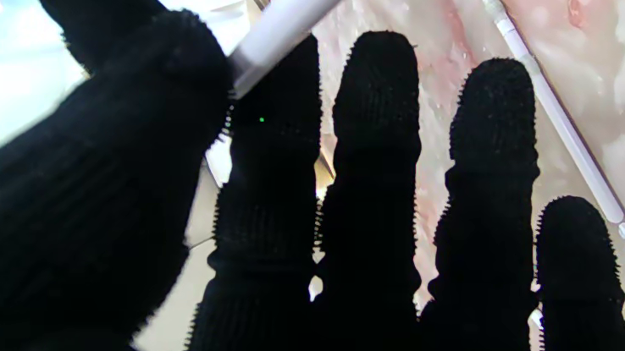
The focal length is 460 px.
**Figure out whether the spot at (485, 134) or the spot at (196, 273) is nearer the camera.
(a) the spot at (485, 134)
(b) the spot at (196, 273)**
a

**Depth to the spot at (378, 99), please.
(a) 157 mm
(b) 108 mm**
b

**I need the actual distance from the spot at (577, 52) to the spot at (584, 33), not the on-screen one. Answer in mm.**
10 mm.

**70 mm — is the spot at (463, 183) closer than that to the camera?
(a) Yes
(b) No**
b

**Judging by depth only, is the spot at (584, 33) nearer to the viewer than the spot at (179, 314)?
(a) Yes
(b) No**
a

